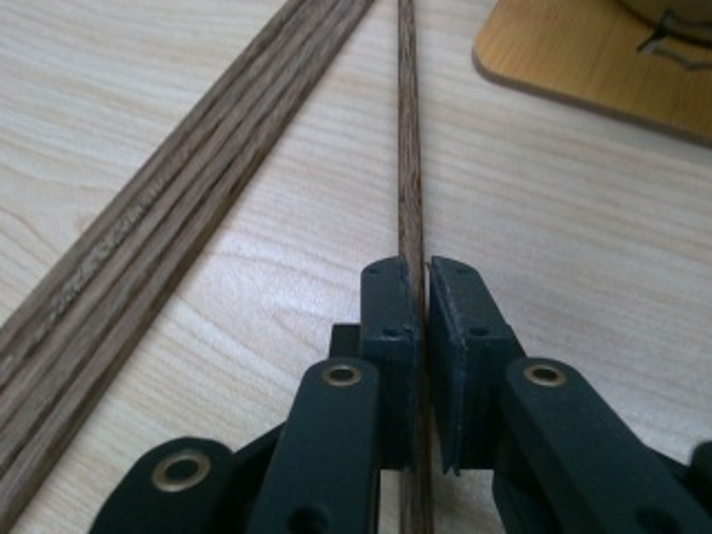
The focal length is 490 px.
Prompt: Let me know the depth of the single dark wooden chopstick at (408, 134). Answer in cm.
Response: 14.1

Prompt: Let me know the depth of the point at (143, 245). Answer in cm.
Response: 13.0

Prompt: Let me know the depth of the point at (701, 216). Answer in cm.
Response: 11.9

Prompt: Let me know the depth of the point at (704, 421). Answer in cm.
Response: 9.9

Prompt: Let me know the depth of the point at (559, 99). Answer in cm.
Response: 13.9

